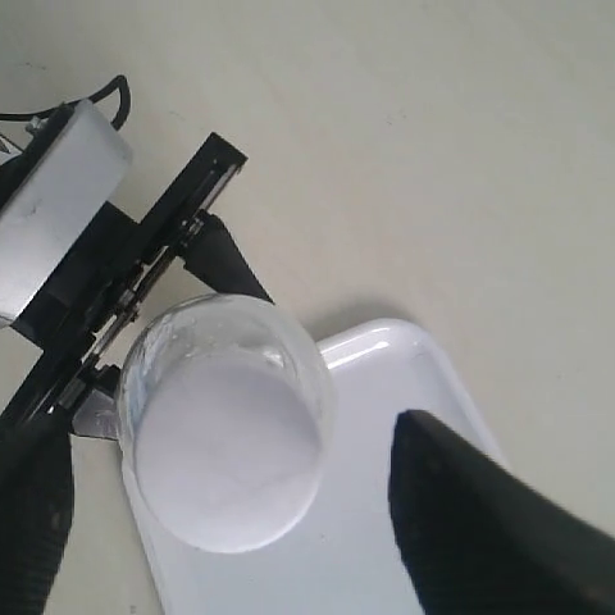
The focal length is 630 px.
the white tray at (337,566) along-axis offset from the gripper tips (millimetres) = 158
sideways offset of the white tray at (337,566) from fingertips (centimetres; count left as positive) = -5.8
